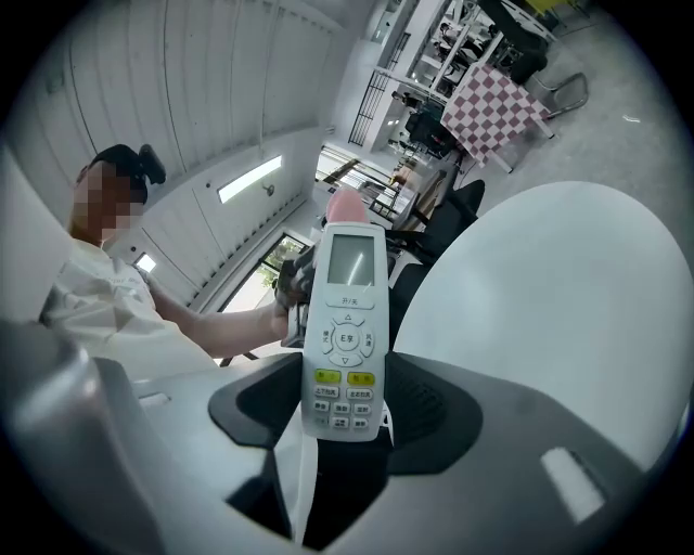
Which sits further from the lens, the white remote control located at (347, 337) or the cloth located at (345, 207)?

cloth

Please determine whether pixel (320, 391) is closer to the camera than pixel (279, 314). Answer yes or no.

yes

Report the depth value at pixel (329, 413). Use centimetres. A rough figure will do.

8

i need the depth for pixel (350, 379)
Use centimetres. A rough figure will do.

8

Pixel (209, 294) — depth? Use centimetres. A rough figure will do.

238

Could you estimate how far pixel (460, 147) is from the camera? Use centimetres. A rough figure will do.

181

